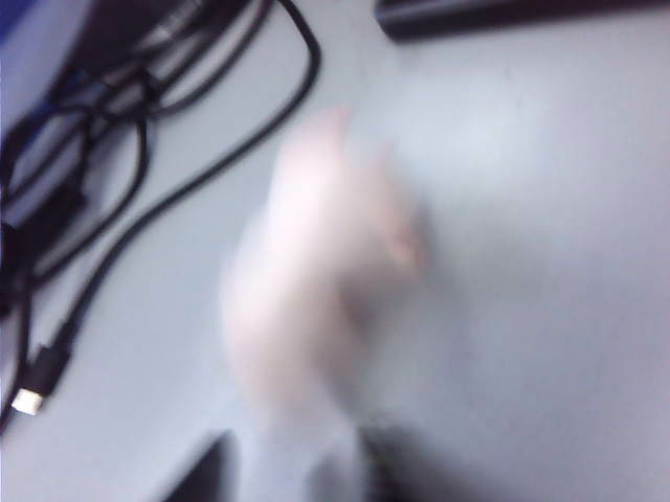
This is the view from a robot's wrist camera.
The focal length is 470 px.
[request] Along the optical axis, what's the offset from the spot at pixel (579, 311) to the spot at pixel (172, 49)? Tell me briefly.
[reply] Looks like 15.4 cm.
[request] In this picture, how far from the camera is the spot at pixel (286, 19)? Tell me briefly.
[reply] Roughly 20.8 cm.
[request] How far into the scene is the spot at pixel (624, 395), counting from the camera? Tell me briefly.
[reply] Maybe 8.6 cm.
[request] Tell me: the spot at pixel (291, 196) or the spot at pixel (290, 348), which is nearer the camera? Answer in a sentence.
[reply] The spot at pixel (290, 348) is in front.
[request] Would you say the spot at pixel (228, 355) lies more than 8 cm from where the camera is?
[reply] yep
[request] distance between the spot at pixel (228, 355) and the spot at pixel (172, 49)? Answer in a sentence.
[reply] The distance is about 18.5 cm.
